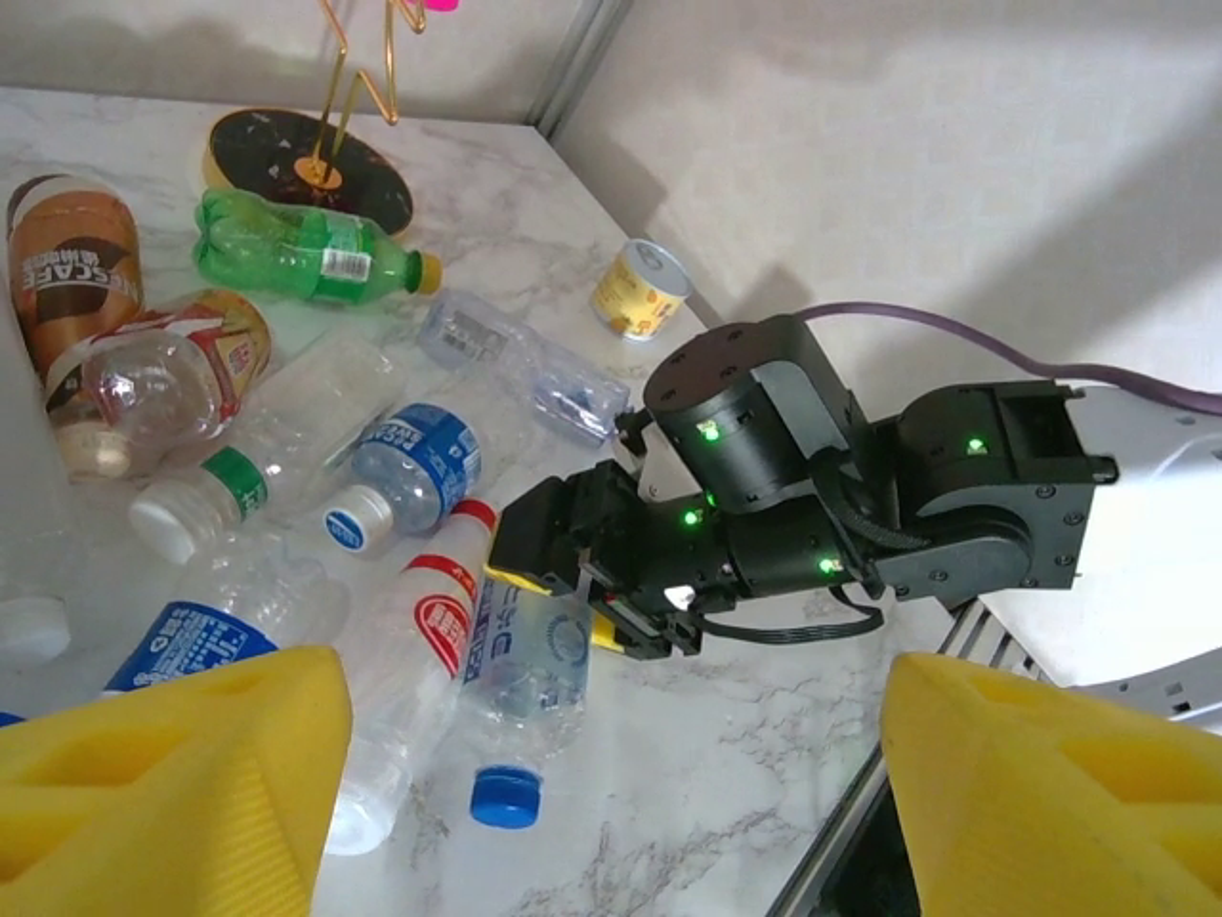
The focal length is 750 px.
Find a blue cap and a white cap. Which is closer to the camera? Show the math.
Blue cap: pixel (506, 793), depth ≈ 34.5 cm
White cap: pixel (358, 520), depth ≈ 38.5 cm
Compare the depths: 34.5 < 38.5
Closer: blue cap
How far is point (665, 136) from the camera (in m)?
0.831
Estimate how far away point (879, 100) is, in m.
0.683
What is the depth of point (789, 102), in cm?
73.4
